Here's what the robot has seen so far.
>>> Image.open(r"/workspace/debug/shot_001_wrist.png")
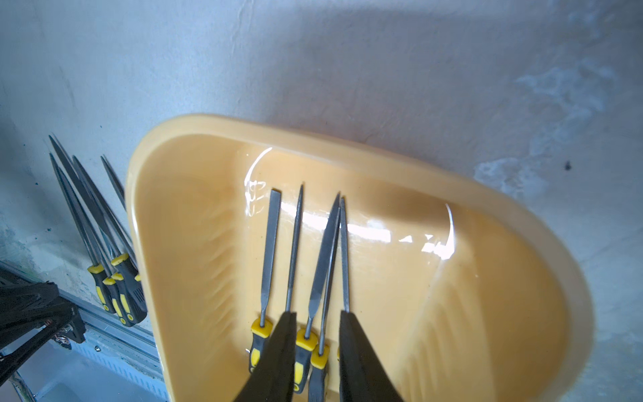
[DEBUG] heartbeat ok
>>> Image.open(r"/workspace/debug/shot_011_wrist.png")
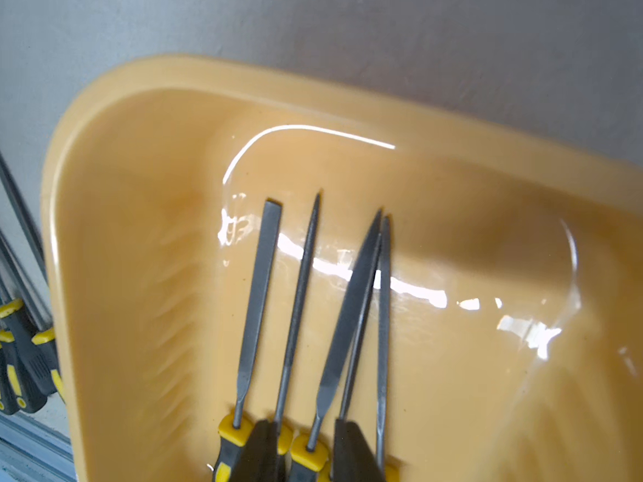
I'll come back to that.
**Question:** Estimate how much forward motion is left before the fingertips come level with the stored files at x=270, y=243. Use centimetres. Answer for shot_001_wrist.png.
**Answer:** 6.7 centimeters

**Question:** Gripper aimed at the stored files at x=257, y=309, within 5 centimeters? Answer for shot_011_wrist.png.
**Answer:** yes

